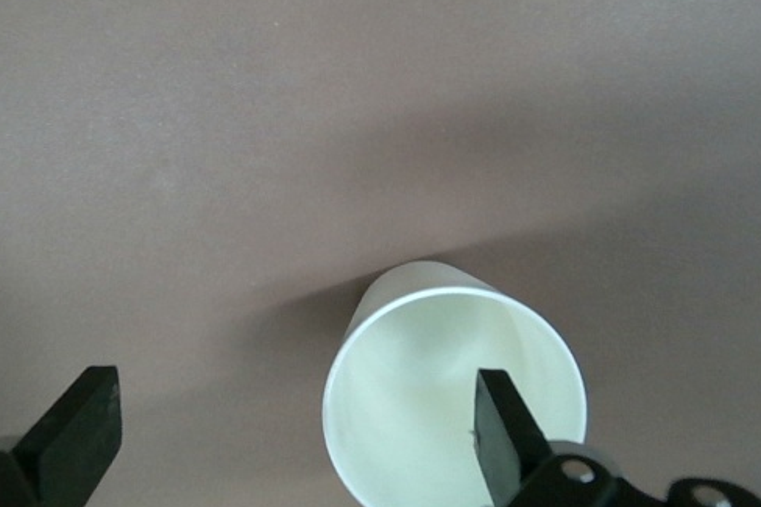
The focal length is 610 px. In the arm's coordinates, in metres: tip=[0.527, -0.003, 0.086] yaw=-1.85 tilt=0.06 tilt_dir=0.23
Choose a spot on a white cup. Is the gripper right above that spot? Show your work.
White cup: pixel (429, 323)
Where the gripper would land: (318, 312)
Error right in the image ≈ 0.047 m
Error up in the image ≈ -0.005 m
Image right, in the arm's axes = (cos(yaw), sin(yaw)) = (cos(-1.85), sin(-1.85)) = (-0.276, -0.961)
Image up, in the arm's axes = (-sin(yaw), cos(yaw)) = (0.961, -0.276)
Move = error right × image right + error up × image up = 0.047 × (-0.276, -0.961) + (-0.005) × (0.961, -0.276) = (-0.018, -0.044) m
New position = tip + move = (0.527, -0.003) + (-0.018, -0.044) = (0.509, -0.047) m
Length of the move = √((-0.018)² + (-0.044)²) = 0.048 m
Lined up (within 0.02 m)? 0.048 ≥ 0.02, so no
